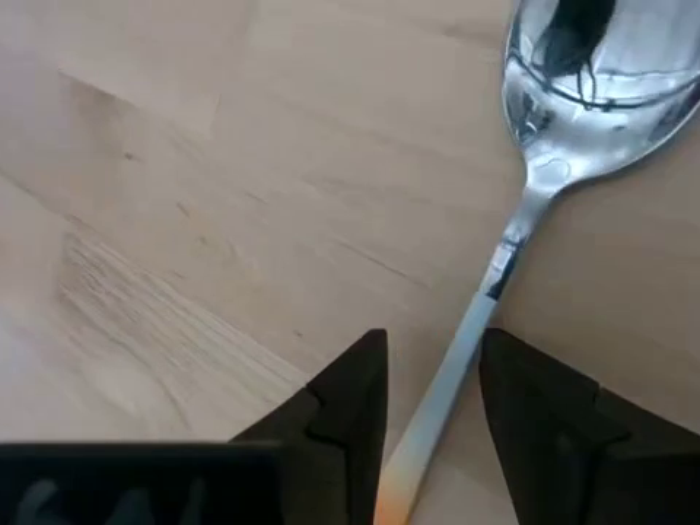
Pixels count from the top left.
gripper lateral delta to the spoon located at (559, 131) = Right: 1.9 cm
